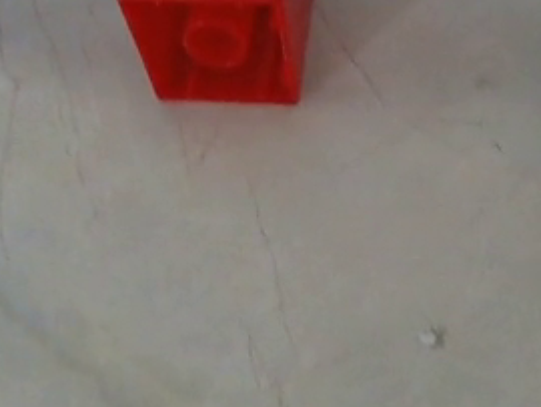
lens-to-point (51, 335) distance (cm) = 15.5
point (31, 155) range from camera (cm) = 17.8
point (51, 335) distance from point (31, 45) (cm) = 7.5
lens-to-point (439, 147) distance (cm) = 16.5
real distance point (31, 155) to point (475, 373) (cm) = 10.5
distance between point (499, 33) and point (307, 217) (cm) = 6.4
